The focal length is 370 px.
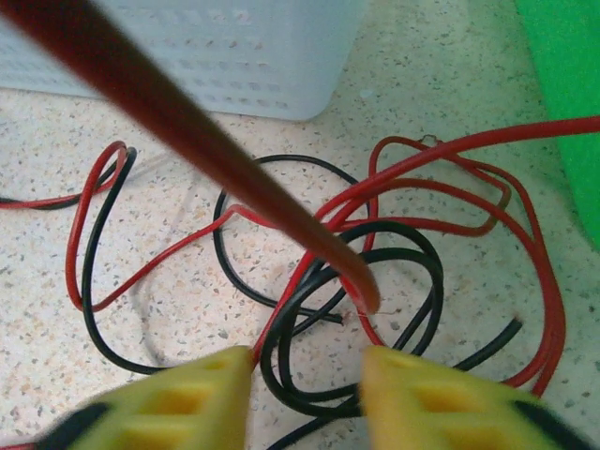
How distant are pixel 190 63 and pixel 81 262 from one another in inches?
4.46

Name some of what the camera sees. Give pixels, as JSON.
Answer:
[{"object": "blurred red cable", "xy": [169, 117]}]

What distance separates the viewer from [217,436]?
62 millimetres

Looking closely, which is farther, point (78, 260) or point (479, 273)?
point (78, 260)

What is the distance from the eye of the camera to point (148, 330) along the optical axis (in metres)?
0.160

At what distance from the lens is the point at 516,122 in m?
0.188

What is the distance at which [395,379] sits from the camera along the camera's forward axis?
0.236 ft

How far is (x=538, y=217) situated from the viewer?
15.9 cm

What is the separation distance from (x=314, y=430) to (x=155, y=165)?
0.162m

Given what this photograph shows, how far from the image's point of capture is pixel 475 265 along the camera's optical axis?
0.500ft

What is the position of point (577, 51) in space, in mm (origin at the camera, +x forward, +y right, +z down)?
(139, 105, -68)

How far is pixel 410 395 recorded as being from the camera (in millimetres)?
67

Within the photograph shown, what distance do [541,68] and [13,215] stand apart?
0.978 ft

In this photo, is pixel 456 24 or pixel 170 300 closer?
pixel 170 300

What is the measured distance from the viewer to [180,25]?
0.487 ft

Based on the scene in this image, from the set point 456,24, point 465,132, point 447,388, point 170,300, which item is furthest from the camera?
point 456,24

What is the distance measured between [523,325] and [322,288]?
3.10 inches

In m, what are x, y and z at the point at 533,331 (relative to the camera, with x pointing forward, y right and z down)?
(0.136, 0.087, 0.038)
